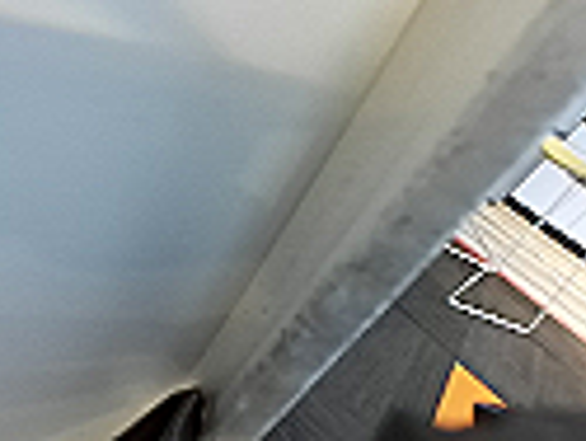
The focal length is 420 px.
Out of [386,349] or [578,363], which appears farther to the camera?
[578,363]

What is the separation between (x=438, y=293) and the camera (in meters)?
2.145

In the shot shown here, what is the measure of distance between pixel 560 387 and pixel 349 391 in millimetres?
1217

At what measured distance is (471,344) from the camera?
6.351ft

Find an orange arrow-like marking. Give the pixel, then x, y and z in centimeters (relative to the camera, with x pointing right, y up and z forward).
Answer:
(466,391), at (67.8, -67.4, 169.0)

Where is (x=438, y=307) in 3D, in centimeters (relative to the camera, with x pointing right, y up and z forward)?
(68.5, -41.3, 204.7)

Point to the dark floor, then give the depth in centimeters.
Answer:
[527,363], 204.1 centimeters

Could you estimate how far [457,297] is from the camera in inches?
86.20

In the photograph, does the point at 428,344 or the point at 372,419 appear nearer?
the point at 372,419

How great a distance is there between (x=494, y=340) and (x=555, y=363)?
37.8cm

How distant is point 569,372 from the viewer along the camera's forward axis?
2156mm

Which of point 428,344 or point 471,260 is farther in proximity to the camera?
point 471,260

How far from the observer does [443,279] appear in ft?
7.467

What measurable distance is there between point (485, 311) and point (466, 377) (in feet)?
1.829

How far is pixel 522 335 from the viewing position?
7.287 feet

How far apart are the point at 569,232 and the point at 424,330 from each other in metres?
2.340

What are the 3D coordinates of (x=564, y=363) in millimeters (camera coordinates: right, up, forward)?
(1362, -722, 2208)

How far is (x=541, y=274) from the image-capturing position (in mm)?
2877

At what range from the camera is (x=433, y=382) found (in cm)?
164.4
